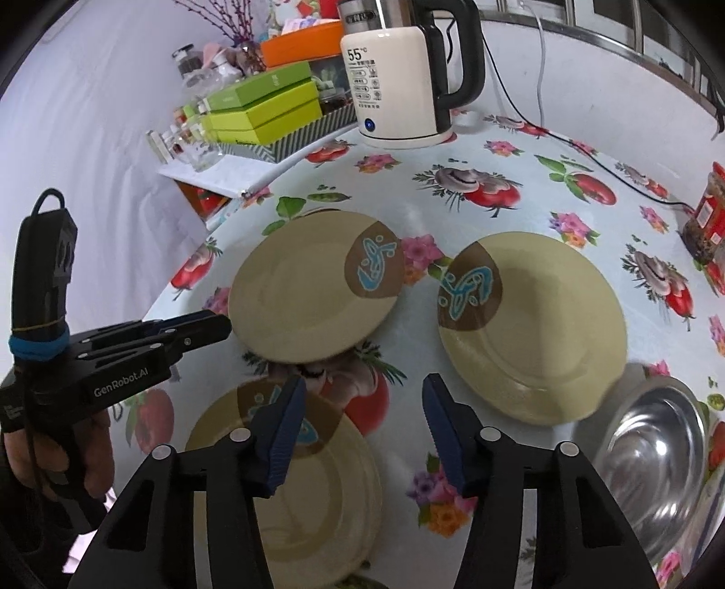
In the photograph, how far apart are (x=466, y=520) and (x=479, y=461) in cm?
9.5

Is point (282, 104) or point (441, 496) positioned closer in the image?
point (441, 496)

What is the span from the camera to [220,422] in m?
0.171

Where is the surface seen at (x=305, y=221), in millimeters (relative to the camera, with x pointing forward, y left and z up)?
(253, 54, 83)

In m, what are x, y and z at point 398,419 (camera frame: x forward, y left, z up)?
(0.161, -0.022, -0.068)

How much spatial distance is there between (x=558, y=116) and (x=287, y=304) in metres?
0.607

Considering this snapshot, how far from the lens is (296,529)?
0.129 m

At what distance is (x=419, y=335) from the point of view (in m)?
0.188

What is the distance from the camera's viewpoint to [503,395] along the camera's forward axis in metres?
0.140

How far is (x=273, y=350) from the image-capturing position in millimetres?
188

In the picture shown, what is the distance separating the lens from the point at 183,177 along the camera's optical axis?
1.736ft

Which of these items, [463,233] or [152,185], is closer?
[463,233]

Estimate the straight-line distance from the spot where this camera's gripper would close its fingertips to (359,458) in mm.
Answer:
50

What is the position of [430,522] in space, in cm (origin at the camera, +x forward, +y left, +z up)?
(12.1, -3.9, -12.3)

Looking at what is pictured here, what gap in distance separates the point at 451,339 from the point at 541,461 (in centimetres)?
10.4

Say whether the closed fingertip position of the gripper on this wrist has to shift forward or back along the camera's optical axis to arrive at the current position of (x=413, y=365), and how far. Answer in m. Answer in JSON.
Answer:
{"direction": "forward", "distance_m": 0.048}

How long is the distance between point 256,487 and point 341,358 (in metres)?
0.131

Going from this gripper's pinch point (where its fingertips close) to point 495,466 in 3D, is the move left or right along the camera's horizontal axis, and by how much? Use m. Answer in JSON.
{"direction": "right", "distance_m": 0.035}

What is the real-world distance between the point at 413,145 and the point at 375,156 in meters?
0.055

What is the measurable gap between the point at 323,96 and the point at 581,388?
1.880ft

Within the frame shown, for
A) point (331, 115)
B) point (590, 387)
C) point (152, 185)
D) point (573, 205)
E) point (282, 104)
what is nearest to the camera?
point (590, 387)

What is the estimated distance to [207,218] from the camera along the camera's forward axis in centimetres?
83.9

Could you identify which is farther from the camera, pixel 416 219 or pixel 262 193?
pixel 262 193

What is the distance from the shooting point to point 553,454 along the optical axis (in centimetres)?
6.3

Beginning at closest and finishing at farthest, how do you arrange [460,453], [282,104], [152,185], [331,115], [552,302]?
[460,453], [552,302], [282,104], [331,115], [152,185]

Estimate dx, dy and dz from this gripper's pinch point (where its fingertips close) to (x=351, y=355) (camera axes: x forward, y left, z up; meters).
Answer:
(0.061, 0.008, 0.004)

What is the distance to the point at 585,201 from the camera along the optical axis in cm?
22.7
